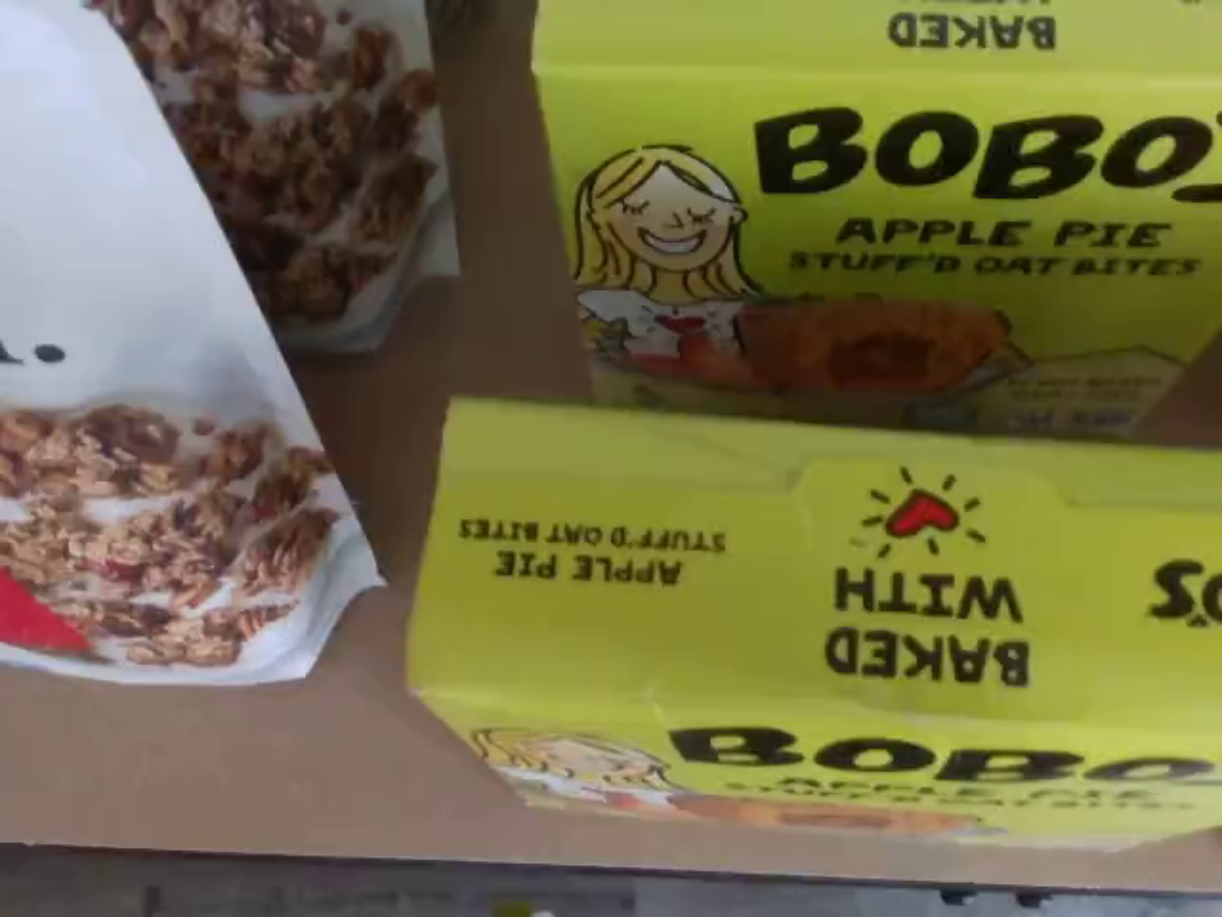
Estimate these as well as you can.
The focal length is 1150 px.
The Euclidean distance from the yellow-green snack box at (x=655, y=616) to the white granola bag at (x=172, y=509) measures 121 mm.
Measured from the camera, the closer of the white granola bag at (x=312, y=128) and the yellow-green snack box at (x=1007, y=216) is the yellow-green snack box.
